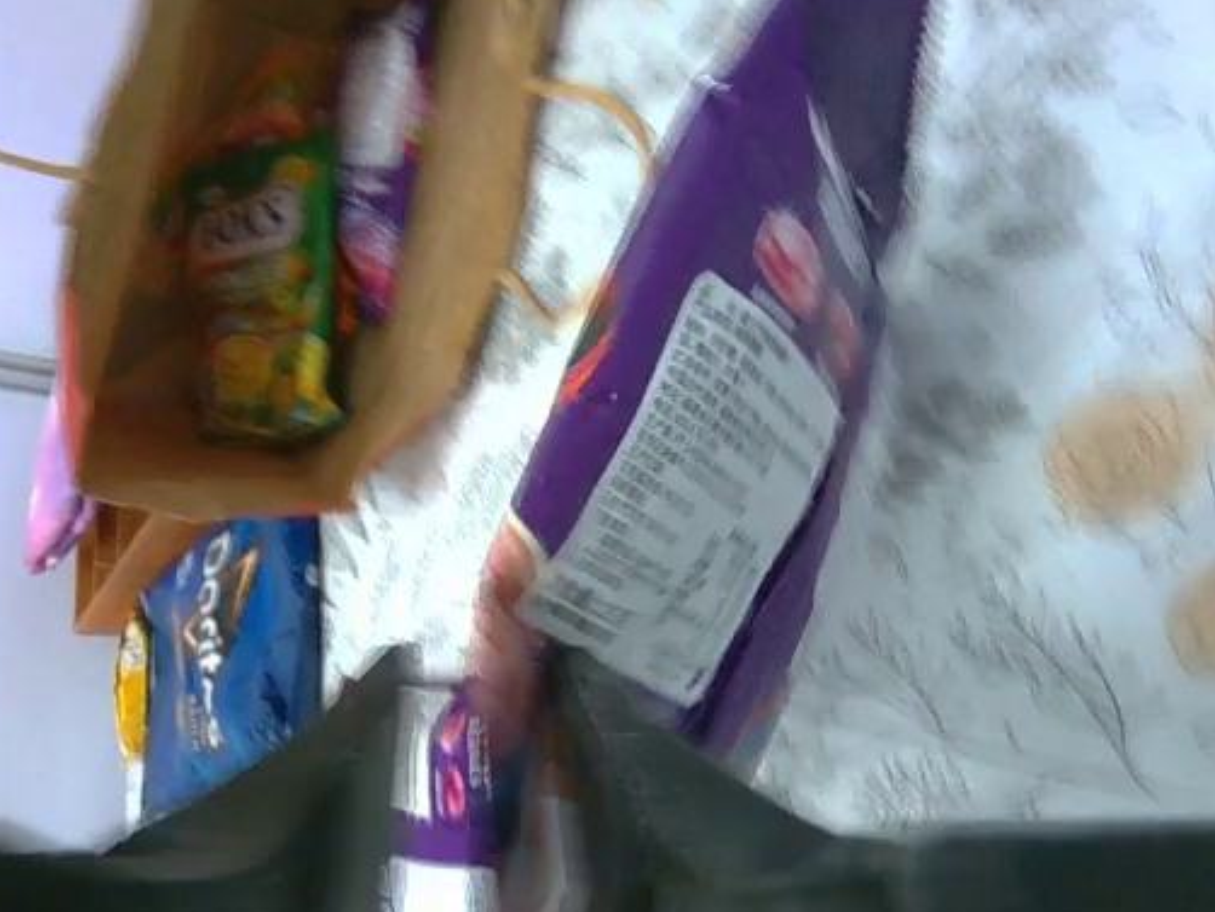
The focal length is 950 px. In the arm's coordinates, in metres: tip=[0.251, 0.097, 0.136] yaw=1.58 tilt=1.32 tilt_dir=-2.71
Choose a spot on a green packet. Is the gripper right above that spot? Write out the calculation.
Green packet: at (257, 206)
Spot straight below the gripper: (964, 694)
Gap right in the picture ≈ -0.328 m
Gap up in the picture ≈ 0.274 m
Picture right, in the arm's axes = (cos(yaw), sin(yaw)) = (cos(1.58), sin(1.58)) = (-0.009, 1.000)
Picture up, in the arm's axes = (-sin(yaw), cos(yaw)) = (-1.000, -0.009)
Move = gap right · picture right + gap up · picture up = -0.328 · (-0.009, 1.000) + 0.274 · (-1.000, -0.009) = (-0.271, -0.330) m
Goal = tip + move = (0.251, 0.097) + (-0.271, -0.330) = (-0.020, -0.233) m
Length of the move = √((-0.271)² + (-0.330)²) = 0.427 m
Lined up (within 0.02 m)? 0.427 ≥ 0.02, so no
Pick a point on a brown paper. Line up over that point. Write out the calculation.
Brown paper: at (243, 480)
Spot straight below the gripper: (964, 694)
Gap right in the picture ≈ -0.268 m
Gap up in the picture ≈ 0.102 m
Picture right, in the arm's axes = (cos(yaw), sin(yaw)) = (cos(1.58), sin(1.58)) = (-0.009, 1.000)
Picture up, in the arm's axes = (-sin(yaw), cos(yaw)) = (-1.000, -0.009)
Move = gap right · picture right + gap up · picture up = -0.268 · (-0.009, 1.000) + 0.102 · (-1.000, -0.009) = (-0.100, -0.269) m
Goal = tip + move = (0.251, 0.097) + (-0.100, -0.269) = (0.151, -0.172) m
Length of the move = √((-0.100)² + (-0.269)²) = 0.287 m
Already lined up (within 0.02 m)? 0.287 ≥ 0.02, so no
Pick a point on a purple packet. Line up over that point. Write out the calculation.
Purple packet: at (388, 73)
Spot straight below the gripper: (964, 694)
Gap right in the picture ≈ -0.234 m
Gap up in the picture ≈ 0.305 m
Picture right, in the arm's axes = (cos(yaw), sin(yaw)) = (cos(1.58), sin(1.58)) = (-0.009, 1.000)
Picture up, in the arm's axes = (-sin(yaw), cos(yaw)) = (-1.000, -0.009)
Move = gap right · picture right + gap up · picture up = -0.234 · (-0.009, 1.000) + 0.305 · (-1.000, -0.009) = (-0.303, -0.237) m
Goal = tip + move = (0.251, 0.097) + (-0.303, -0.237) = (-0.052, -0.140) m
Length of the move = √((-0.303)² + (-0.237)²) = 0.385 m
Already lined up (within 0.02 m)? 0.385 ≥ 0.02, so no
